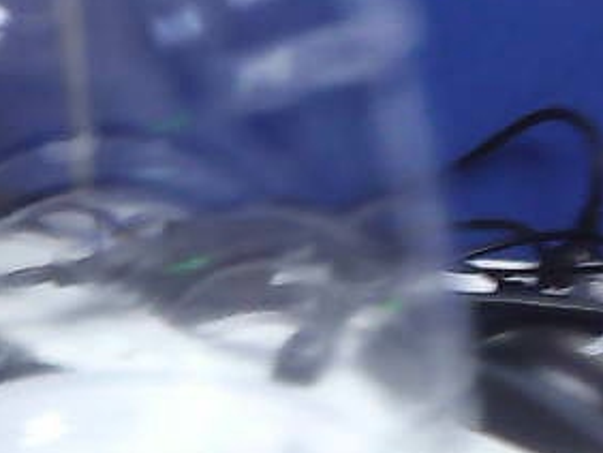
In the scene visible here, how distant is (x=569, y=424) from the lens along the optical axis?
30.0 cm

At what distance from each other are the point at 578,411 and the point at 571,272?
144 millimetres

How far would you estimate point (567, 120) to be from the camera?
542mm

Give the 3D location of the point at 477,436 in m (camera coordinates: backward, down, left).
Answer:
(-0.320, 0.069, -0.057)

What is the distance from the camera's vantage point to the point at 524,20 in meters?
0.54

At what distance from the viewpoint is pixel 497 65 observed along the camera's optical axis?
55.6cm

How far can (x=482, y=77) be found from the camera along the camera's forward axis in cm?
56.2

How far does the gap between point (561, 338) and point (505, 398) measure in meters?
0.03

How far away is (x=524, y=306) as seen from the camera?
12.73 inches

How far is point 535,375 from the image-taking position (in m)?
0.30

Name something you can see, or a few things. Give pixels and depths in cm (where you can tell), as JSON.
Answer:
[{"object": "mouse", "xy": [580, 389], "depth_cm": 30.0}, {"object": "bottle", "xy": [50, 389]}]

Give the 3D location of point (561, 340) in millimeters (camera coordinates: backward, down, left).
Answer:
(-312, 36, -81)

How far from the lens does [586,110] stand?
21.06 inches

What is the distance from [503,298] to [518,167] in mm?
250
